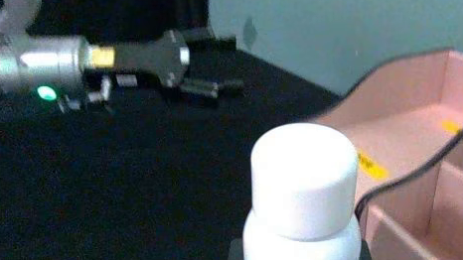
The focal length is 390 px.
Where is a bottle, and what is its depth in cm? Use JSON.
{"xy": [301, 231], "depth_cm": 11.3}
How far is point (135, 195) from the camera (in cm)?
41.1
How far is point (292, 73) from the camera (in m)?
0.74
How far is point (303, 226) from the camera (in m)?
0.11
